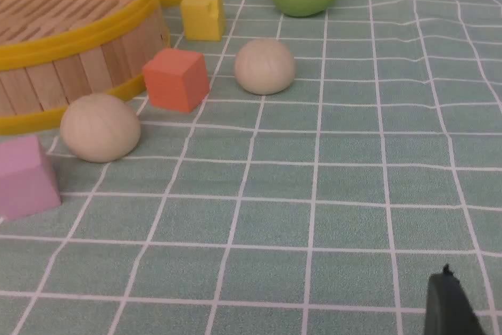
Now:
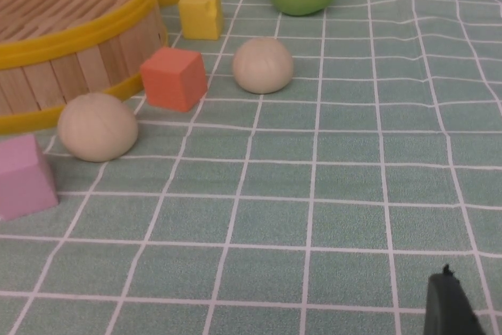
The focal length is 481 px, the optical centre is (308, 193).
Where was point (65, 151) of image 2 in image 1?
[68, 152]
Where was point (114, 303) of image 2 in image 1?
[117, 304]
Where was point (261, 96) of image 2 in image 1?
[263, 97]
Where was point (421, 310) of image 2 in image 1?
[423, 309]
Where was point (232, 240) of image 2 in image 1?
[234, 241]
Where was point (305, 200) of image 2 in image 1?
[307, 201]
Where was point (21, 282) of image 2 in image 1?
[24, 282]
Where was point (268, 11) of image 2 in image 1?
[270, 12]
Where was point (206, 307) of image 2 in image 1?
[208, 307]
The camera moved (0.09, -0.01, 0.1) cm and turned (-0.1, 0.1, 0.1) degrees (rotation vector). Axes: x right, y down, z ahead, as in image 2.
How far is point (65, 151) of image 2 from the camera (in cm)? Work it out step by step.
In image 1: (68, 152)
Lens distortion: small
Corrected for the turn = (68, 152) rotated by (0.1, -0.1, -0.1) degrees = (67, 152)
Shift in x = 67 - 65 = 2 px, too small to triangulate
Estimated depth ~ 38.7 cm
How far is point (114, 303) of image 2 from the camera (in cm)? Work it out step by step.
In image 1: (117, 304)
Lens distortion: small
Corrected for the turn = (117, 304) rotated by (0.1, -0.1, -0.1) degrees = (116, 304)
Shift in x = 116 - 114 = 2 px, too small to triangulate
Estimated depth ~ 28.0 cm
